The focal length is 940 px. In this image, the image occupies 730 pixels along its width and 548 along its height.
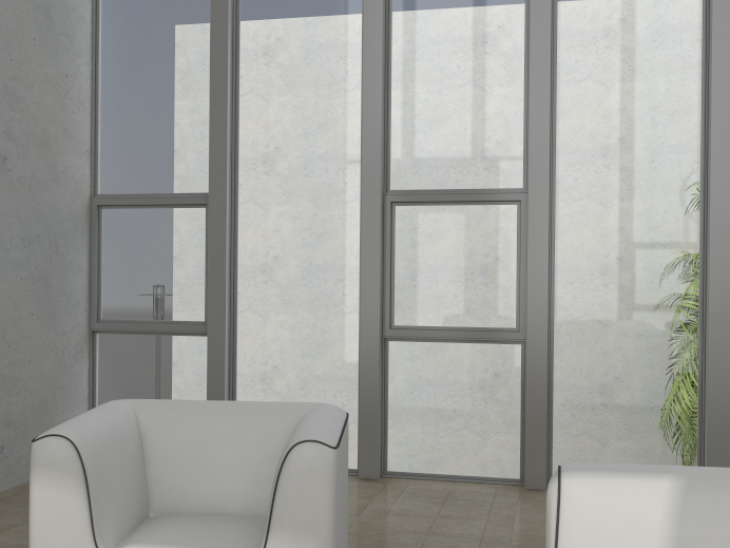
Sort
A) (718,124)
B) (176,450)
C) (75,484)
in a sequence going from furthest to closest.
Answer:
(718,124)
(176,450)
(75,484)

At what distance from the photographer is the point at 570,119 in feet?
16.9

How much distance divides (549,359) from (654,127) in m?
1.36

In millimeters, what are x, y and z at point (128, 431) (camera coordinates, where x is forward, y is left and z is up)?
(2815, 721, -479)

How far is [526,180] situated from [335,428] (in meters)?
2.86

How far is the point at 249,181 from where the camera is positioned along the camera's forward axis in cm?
552

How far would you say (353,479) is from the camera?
5218mm

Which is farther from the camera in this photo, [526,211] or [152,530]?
[526,211]

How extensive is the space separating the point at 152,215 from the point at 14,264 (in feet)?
3.27

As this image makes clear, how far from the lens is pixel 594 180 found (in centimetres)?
512

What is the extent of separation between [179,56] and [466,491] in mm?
3035

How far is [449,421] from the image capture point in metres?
5.27

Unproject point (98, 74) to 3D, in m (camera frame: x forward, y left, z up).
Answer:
(5.71, 1.64, 1.23)

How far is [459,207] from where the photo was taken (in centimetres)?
527

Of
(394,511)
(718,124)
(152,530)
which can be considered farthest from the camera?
(718,124)

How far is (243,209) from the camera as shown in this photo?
5.52m

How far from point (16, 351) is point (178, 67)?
6.39ft

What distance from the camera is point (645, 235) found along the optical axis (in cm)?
507

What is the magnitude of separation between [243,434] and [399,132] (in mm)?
2798

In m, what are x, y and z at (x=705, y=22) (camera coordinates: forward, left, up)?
(5.01, -1.78, 1.32)

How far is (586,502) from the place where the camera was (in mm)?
1994

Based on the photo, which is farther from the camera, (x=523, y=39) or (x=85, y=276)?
(x=85, y=276)

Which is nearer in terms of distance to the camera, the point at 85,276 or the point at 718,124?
the point at 718,124
